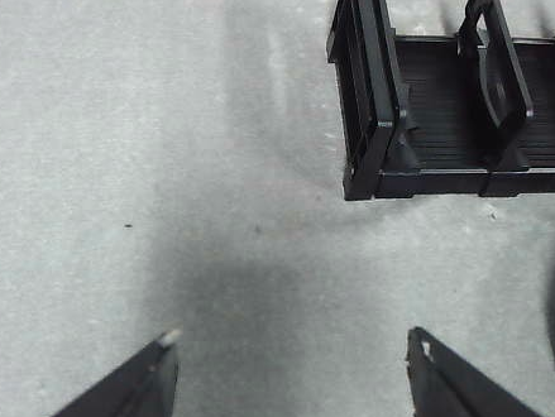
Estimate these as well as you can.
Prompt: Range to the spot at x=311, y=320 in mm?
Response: Roughly 314 millimeters

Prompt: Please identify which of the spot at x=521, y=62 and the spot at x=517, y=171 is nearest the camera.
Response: The spot at x=517, y=171

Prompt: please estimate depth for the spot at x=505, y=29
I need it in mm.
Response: Roughly 316 millimeters

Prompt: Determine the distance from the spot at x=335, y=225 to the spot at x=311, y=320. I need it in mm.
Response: Roughly 60 millimeters

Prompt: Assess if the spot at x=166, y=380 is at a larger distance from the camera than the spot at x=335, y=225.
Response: No

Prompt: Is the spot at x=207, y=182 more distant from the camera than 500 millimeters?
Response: No

